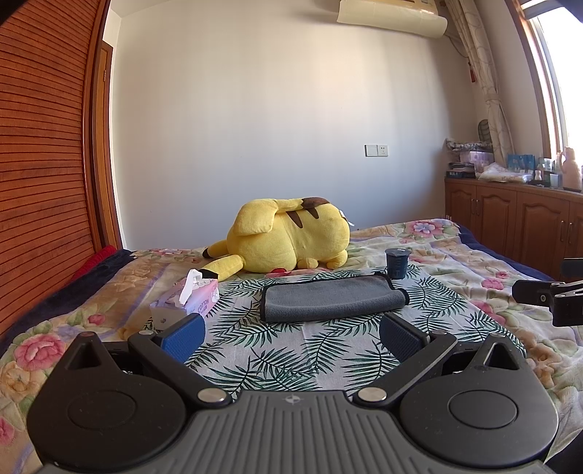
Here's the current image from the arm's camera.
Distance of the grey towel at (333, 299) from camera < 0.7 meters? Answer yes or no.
yes

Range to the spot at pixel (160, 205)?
1.72 meters

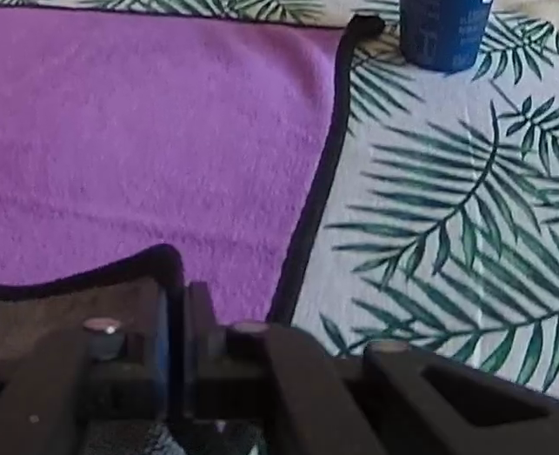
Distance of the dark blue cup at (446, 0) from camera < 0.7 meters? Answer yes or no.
yes

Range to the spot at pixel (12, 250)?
0.24 meters

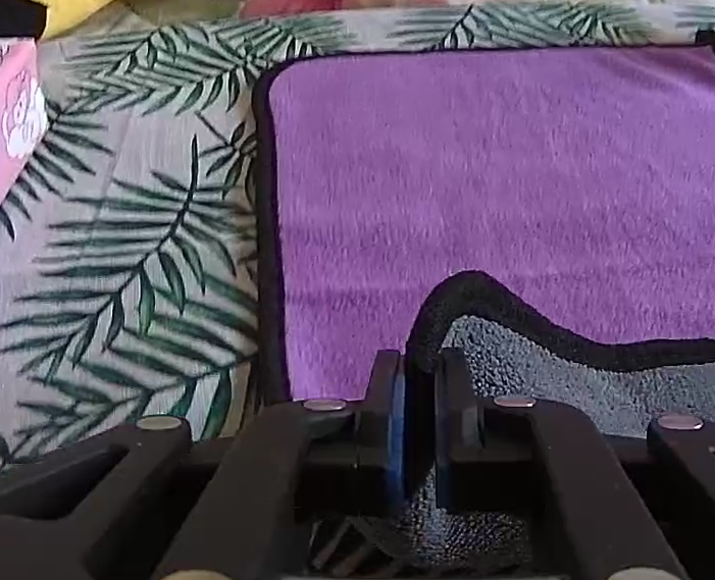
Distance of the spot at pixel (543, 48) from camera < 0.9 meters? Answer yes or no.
yes

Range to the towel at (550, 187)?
0.31 meters

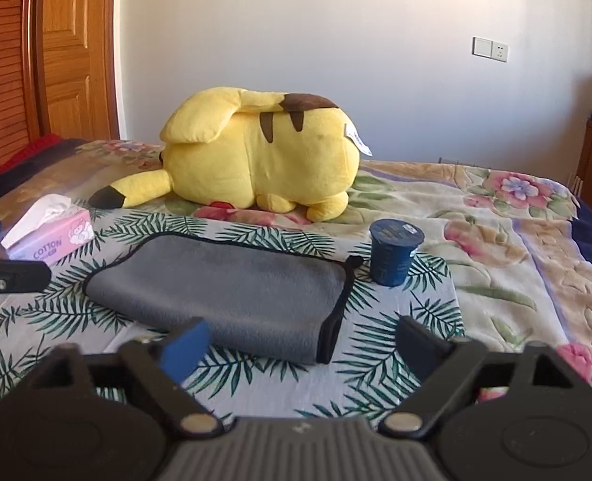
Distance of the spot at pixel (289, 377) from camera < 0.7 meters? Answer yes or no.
yes

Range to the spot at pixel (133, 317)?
0.34 meters

